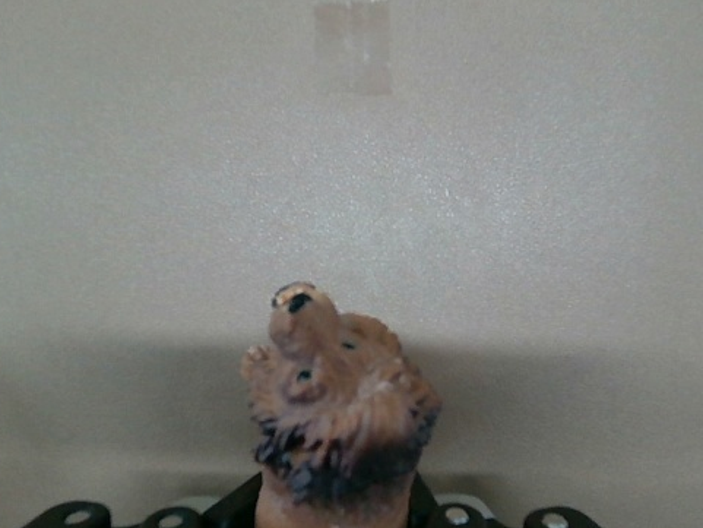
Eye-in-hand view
Question: Check whether the distance from the camera to point column 47, row 321 exceeds 8.2 centimeters.
Answer: Yep.

Question: Work out how far point column 157, row 163 is from the camera's viewpoint. (Unit: centimetres)
Answer: About 17.1 centimeters.

Question: What's the depth of point column 105, row 119 in this frame (centimetres)?
Answer: About 17.2 centimeters.

Question: How far does point column 81, row 407 lie from the point of view of this shot (centimetres)?
Answer: About 17.0 centimeters.

